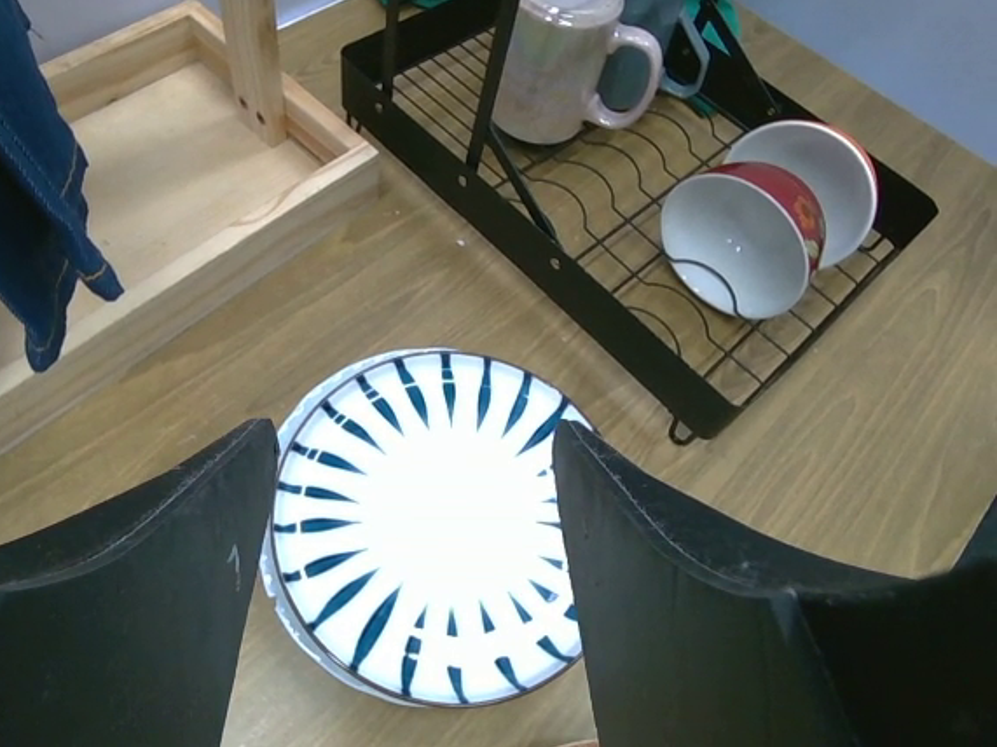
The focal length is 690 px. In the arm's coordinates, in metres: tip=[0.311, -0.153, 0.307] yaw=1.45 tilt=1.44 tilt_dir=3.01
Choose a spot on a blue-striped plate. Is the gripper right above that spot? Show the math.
Blue-striped plate: pixel (430, 526)
Where the gripper would land: (385, 635)
Gap right in the image ≈ 0.023 m
Gap up in the image ≈ 0.060 m
Image right, in the arm's axes = (cos(yaw), sin(yaw)) = (cos(1.45), sin(1.45)) = (0.121, 0.993)
Image up, in the arm's axes = (-sin(yaw), cos(yaw)) = (-0.993, 0.121)
Move = gap right * image right + gap up * image up = 0.023 * (0.121, 0.993) + 0.060 * (-0.993, 0.121) = (-0.057, 0.030) m
Target = tip + move = (0.311, -0.153) + (-0.057, 0.030) = (0.254, -0.123) m
Length of the move = sqrt((-0.057)^2 + 0.030^2) = 0.064 m
Lined up (within 0.02 m)? 0.064 >= 0.02, so no
